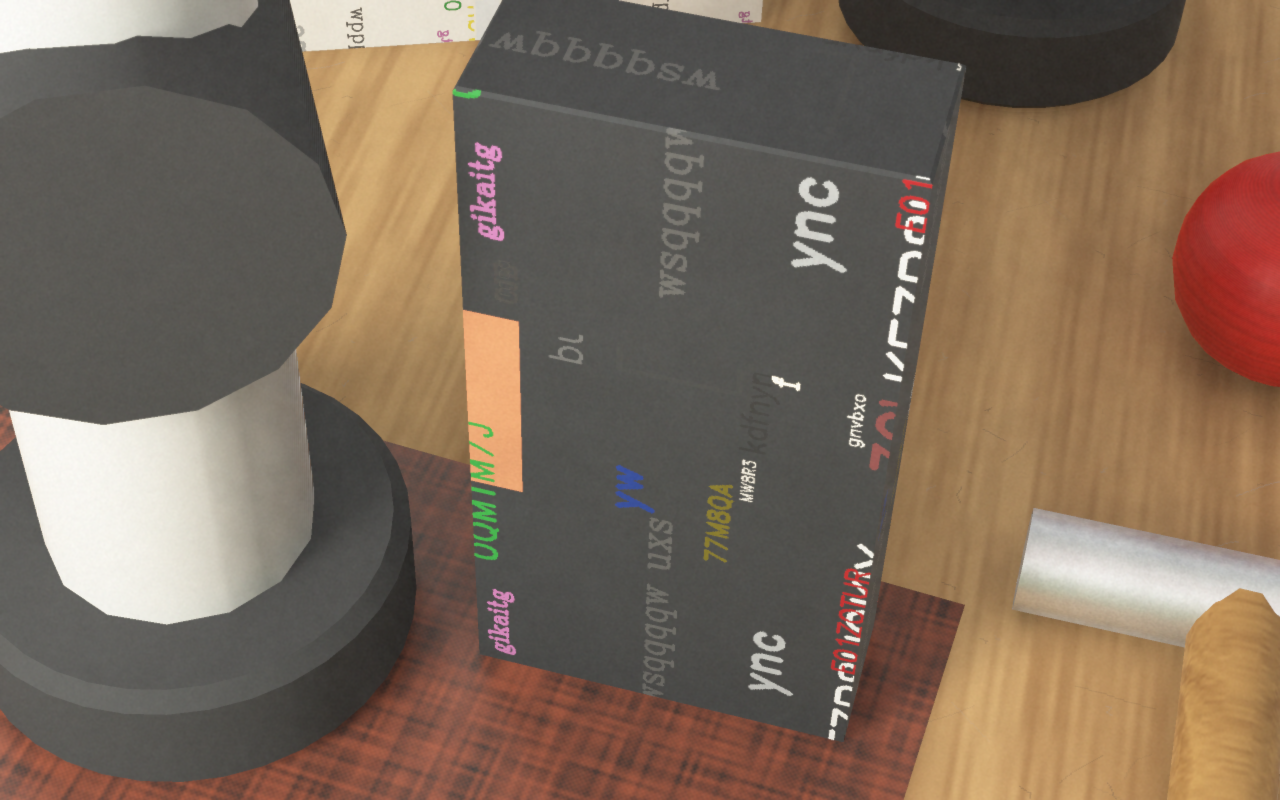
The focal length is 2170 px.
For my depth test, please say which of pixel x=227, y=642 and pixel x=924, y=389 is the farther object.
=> Pixel x=924, y=389.
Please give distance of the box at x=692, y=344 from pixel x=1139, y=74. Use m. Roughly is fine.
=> 0.31 m.
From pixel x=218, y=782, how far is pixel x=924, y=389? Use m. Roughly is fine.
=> 0.22 m.
